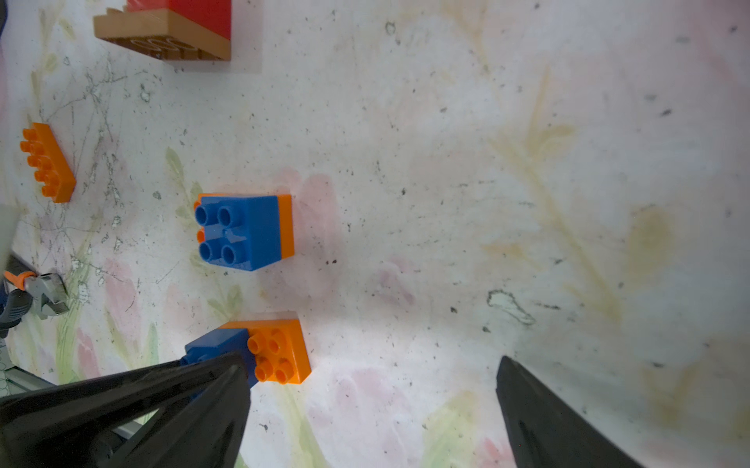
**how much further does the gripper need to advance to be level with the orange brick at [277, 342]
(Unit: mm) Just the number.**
39

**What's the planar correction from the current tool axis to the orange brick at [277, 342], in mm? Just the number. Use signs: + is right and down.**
-52, 28

